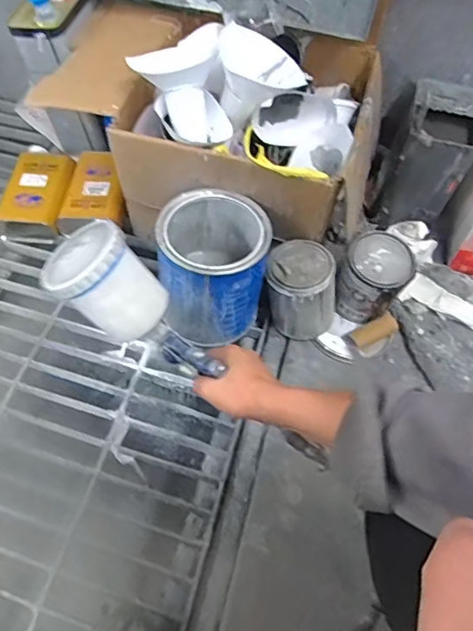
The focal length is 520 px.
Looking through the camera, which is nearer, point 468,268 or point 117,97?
point 117,97

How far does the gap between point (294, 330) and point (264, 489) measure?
25.2cm

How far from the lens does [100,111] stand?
2.496 ft

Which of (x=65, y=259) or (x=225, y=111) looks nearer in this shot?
(x=65, y=259)

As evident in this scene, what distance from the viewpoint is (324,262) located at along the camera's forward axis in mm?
800

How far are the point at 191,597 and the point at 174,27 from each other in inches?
35.68

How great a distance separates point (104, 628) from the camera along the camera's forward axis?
63.3 cm

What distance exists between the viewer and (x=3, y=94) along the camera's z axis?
1.228m

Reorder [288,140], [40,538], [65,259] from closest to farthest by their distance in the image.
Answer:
[65,259] < [40,538] < [288,140]

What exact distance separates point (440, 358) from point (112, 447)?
560mm

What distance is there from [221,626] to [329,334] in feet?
1.469

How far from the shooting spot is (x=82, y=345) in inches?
34.74

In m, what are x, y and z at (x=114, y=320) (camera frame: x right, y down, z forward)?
(-0.136, 0.004, 0.576)

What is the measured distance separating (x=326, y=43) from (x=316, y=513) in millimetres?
761

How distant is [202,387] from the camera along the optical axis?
1.992 feet

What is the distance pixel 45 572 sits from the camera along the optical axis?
69.1cm

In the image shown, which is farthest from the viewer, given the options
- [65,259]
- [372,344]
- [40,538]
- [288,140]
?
[372,344]

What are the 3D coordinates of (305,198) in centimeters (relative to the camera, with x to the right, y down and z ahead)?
(10.0, -17.3, 75.3)

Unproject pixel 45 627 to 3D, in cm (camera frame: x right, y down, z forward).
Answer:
(-23.3, 37.8, 66.3)

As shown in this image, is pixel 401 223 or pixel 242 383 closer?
pixel 242 383

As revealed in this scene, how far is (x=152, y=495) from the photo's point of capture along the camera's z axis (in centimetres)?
75.7

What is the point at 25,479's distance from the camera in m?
0.749

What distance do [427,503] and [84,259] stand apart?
38.5 cm
